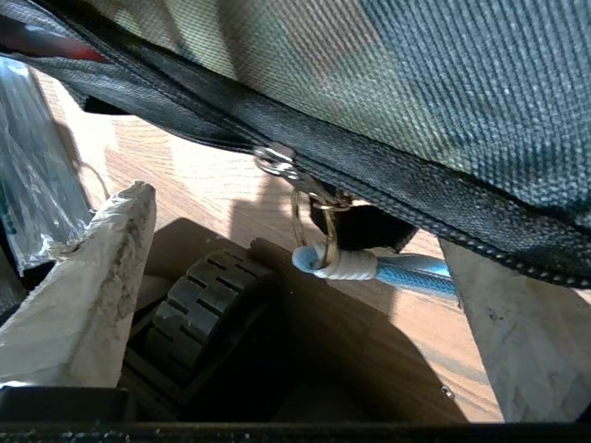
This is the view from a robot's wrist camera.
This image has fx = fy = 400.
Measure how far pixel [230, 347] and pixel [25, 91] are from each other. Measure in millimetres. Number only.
410
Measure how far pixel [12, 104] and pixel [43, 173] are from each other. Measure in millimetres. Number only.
97
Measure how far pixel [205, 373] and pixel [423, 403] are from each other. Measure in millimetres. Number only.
212
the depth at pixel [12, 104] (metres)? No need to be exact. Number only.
0.46
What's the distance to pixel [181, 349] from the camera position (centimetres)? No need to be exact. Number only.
30
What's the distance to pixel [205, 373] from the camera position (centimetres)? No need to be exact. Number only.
30
